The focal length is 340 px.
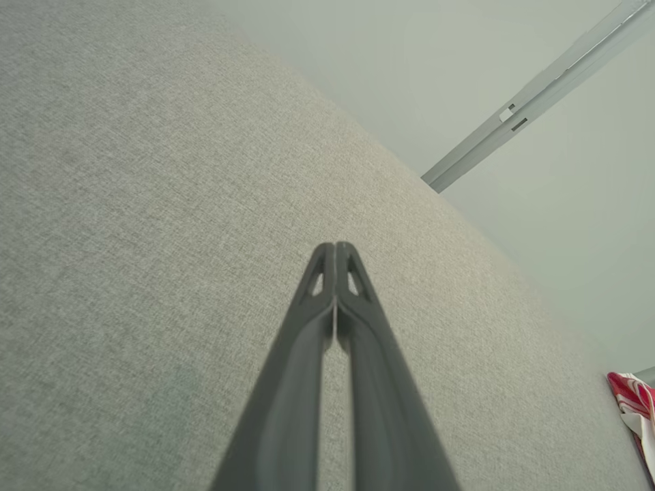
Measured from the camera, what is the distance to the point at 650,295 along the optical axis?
2.950 ft

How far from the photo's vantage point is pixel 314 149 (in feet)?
0.99

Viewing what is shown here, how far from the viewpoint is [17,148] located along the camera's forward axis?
0.15 m

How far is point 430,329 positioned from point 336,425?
0.12 meters

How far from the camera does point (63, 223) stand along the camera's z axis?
14.4 centimetres

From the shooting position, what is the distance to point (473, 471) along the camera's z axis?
21.4cm

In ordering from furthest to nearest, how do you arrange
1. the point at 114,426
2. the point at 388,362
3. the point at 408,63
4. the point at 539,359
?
the point at 408,63, the point at 539,359, the point at 114,426, the point at 388,362

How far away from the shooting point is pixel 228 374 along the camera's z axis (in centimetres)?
15.6

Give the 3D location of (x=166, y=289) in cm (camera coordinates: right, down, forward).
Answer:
(-7.7, 2.1, 15.7)

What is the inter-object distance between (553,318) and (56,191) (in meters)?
0.55

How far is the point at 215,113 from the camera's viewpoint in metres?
0.24

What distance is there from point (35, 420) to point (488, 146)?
2.709 feet

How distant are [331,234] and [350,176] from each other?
0.293 feet

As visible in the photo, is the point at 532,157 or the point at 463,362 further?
the point at 532,157

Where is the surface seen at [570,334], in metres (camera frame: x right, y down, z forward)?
(0.345, 0.126, 0.470)

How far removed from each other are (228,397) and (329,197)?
0.17 metres

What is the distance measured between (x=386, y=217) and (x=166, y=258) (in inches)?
7.94

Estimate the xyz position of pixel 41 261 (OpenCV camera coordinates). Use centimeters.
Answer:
(-11.8, 0.7, 13.3)

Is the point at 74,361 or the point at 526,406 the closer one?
the point at 74,361

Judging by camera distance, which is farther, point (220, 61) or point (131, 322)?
point (220, 61)

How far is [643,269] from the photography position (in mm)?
853

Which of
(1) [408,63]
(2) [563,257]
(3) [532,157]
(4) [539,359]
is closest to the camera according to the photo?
(4) [539,359]

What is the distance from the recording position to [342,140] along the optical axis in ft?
1.15
